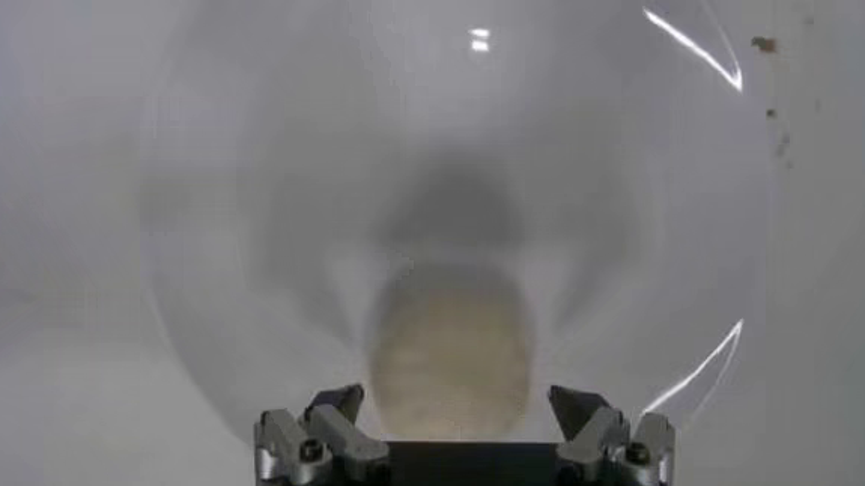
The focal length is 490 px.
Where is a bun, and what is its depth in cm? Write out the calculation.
Pixel: (449, 354)
Edge pixels: (372, 349), (530, 349)
Apparent size = 530 - 372 = 158 px
True size ≈ 8.4 cm
Depth = focal length · true size / apparent size = 490 · 8.4 / 158 = 26.1 cm
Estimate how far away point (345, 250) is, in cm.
25.4
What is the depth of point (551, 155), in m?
0.26
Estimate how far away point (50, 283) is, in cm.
24.4
